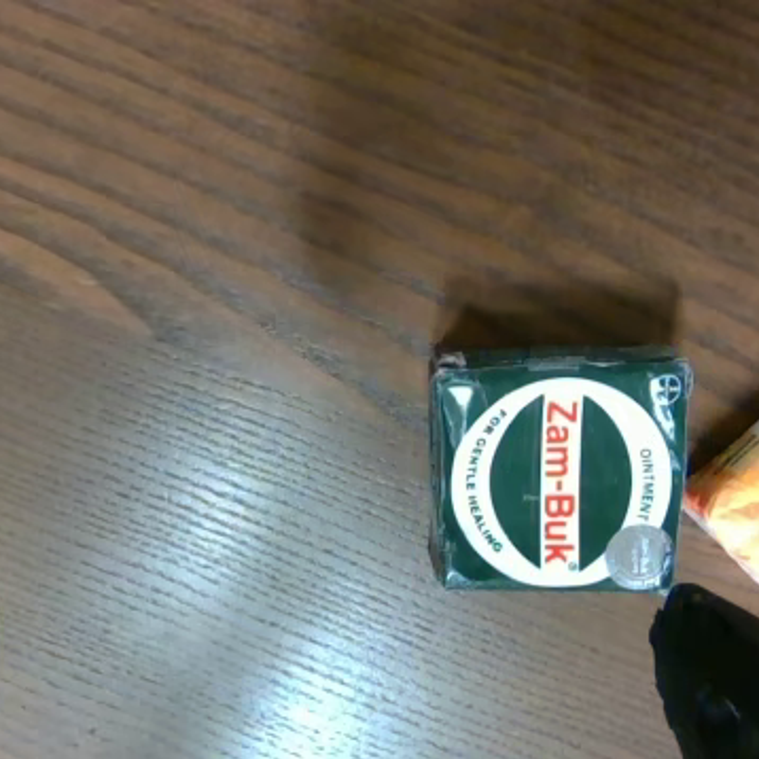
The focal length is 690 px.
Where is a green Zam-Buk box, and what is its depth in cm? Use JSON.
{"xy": [556, 420], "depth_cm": 17.2}
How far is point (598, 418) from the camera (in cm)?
17.1
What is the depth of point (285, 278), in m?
0.20
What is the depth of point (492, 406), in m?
0.17
